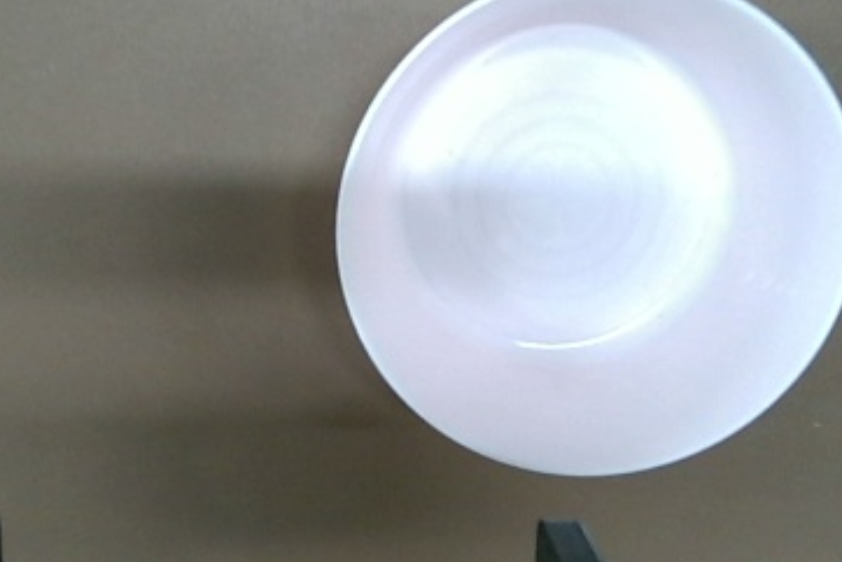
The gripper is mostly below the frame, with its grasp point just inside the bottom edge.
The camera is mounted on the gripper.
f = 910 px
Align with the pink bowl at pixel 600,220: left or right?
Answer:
Right
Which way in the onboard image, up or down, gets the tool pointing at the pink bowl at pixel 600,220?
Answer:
Up
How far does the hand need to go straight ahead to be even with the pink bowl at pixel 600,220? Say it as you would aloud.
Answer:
Nine centimetres
